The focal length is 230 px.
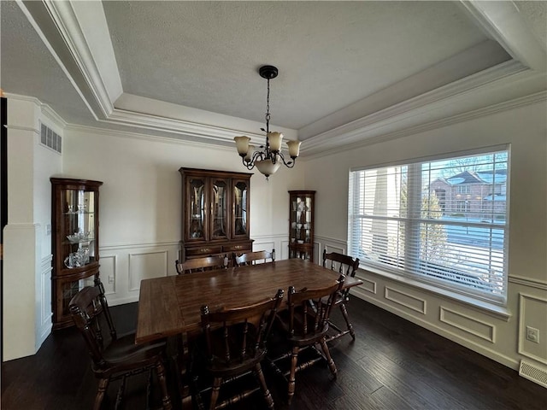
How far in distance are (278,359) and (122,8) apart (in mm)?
3068

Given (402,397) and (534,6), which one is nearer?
(534,6)

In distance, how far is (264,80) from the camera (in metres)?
2.62

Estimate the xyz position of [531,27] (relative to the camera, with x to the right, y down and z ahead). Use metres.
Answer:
(1.55, -1.06, 1.37)

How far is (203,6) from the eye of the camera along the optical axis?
1.61 meters

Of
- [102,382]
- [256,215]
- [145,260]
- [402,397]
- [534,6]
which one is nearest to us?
[534,6]

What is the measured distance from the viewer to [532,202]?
2117 mm

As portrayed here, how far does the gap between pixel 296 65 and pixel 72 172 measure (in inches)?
127

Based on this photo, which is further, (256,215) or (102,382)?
(256,215)

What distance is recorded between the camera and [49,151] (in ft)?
8.67

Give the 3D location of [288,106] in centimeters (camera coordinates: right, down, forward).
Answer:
(22, -142, 329)

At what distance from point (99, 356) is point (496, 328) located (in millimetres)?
3511

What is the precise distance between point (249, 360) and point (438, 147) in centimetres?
310

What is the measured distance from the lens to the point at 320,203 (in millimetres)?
4586

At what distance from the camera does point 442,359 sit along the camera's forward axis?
91.4 inches

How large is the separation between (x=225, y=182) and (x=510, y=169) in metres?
3.48

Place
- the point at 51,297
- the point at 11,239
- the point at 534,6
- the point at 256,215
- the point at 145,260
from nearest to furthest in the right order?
the point at 534,6 → the point at 11,239 → the point at 51,297 → the point at 145,260 → the point at 256,215

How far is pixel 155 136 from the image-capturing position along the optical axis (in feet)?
11.6

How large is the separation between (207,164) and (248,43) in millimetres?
2315

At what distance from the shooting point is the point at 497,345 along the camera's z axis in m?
2.30

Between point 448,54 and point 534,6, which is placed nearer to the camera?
point 534,6

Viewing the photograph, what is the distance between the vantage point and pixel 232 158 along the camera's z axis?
4.20m

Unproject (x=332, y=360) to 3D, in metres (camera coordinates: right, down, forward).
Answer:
(0.54, 1.44, 2.12)
